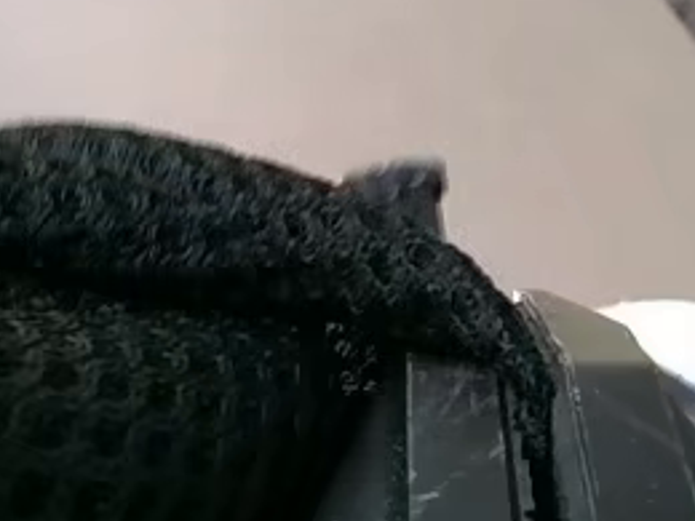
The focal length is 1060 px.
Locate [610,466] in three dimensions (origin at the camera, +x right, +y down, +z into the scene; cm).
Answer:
(1.7, 1.4, 6.9)

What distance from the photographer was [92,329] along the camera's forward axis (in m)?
0.07

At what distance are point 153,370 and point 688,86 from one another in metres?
0.55

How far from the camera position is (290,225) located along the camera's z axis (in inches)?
3.15

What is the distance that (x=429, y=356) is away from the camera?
0.259ft

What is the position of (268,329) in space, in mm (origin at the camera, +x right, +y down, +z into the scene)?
(-6, 5, 78)

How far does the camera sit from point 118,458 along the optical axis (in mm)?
68

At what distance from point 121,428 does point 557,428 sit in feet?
0.10

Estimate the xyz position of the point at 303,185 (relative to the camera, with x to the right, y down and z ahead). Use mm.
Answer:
(-3, -6, 84)

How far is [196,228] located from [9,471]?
2.2 cm

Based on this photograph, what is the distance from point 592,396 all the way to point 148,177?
3.6cm

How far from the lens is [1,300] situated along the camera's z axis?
7.1 centimetres

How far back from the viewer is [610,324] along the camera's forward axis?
0.09 meters

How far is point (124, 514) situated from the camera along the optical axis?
6.9 cm

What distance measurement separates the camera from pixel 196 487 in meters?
0.07

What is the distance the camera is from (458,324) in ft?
0.26
